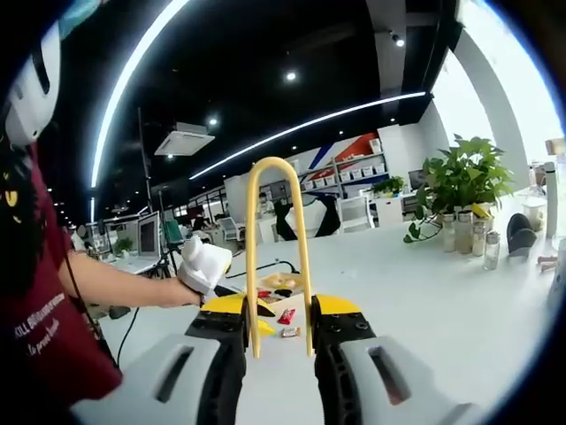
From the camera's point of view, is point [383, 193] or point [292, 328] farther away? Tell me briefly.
Between point [292, 328] and point [383, 193], the more distant from the lens is point [383, 193].
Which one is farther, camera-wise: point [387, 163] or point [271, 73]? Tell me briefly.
Between point [271, 73] and point [387, 163], the one that lies farther from the camera is point [387, 163].
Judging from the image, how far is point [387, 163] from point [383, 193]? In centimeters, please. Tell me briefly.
In the real scene, point [387, 163] and point [383, 193] are separated by 183.4 centimeters, point to point.
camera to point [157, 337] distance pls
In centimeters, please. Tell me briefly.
Point [157, 337] appears at a camera distance of 31.3 centimeters.
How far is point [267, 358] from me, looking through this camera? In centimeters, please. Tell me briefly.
Point [267, 358] is at a depth of 25.2 centimeters.
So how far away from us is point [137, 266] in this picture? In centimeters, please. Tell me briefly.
In this image, the depth of point [137, 266] is roughly 68.7 centimeters.
